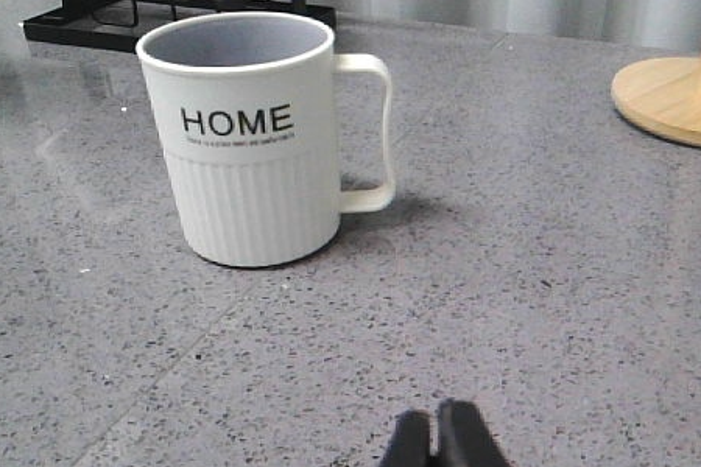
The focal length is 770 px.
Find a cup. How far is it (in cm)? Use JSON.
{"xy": [237, 81], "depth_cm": 29.9}
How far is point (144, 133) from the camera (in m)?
0.477
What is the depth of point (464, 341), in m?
0.314
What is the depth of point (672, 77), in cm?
53.4
